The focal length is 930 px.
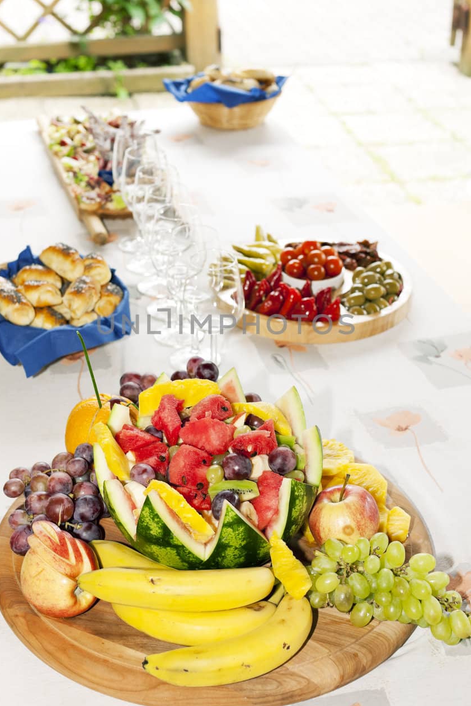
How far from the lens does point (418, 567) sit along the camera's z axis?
1022 mm

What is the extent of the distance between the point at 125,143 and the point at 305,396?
851 millimetres

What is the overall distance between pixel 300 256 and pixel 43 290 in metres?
0.49

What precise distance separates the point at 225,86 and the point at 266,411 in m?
1.60

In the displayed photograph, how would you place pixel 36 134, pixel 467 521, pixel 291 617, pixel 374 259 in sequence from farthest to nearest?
1. pixel 36 134
2. pixel 374 259
3. pixel 467 521
4. pixel 291 617

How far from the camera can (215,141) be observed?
2547 millimetres

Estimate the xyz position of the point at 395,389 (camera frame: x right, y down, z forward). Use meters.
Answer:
(0.26, 0.06, 1.51)

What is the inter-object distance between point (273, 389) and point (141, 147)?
2.61 feet

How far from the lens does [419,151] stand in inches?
168

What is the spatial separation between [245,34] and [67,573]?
17.1 feet

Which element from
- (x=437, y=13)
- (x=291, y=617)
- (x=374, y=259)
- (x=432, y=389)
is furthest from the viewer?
(x=437, y=13)

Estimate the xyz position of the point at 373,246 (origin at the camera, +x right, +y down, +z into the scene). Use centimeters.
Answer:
(28, -21, 185)

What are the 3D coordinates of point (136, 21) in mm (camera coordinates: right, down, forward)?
(-510, -1714, 4747)

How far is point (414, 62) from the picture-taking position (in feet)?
17.5

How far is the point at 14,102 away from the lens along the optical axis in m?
4.84

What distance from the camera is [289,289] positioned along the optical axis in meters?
1.66

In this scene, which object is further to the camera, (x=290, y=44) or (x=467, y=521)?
(x=290, y=44)

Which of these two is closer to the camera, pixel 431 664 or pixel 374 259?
pixel 431 664

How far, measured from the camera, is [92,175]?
2184 millimetres

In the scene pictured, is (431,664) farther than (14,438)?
No

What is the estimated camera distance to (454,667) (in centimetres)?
102

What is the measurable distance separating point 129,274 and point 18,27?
4677mm

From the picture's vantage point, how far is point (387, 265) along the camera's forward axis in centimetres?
178
